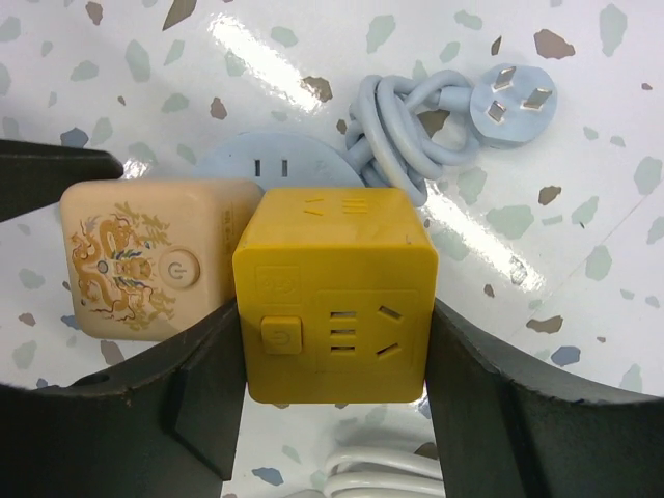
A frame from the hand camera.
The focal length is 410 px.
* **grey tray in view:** N.
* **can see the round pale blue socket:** Y.
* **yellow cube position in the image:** (332, 301)
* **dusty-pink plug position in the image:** Not in the image.
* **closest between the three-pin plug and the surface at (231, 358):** The surface at (231, 358).
